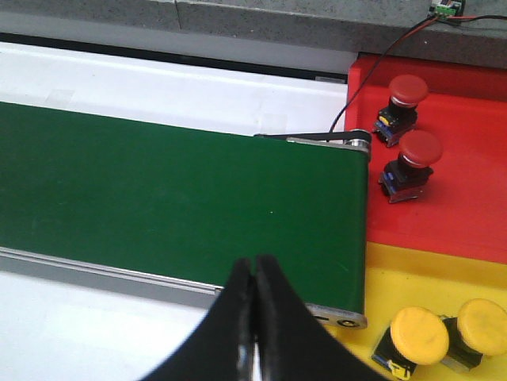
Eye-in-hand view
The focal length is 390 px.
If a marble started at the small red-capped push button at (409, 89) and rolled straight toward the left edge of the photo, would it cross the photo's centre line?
Yes.
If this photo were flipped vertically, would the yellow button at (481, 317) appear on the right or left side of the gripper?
Right.
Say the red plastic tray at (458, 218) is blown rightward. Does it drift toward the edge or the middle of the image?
The edge.
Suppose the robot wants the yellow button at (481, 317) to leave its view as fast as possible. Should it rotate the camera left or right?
Left.
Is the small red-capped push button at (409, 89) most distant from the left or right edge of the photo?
Left.
